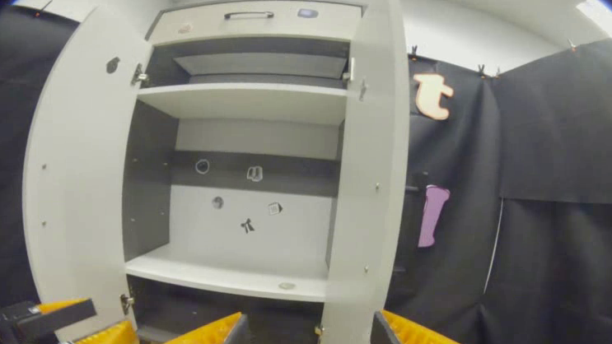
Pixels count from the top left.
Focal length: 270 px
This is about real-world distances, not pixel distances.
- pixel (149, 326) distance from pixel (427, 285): 1077 mm
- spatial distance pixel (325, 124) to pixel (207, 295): 660 mm
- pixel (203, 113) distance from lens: 660 mm
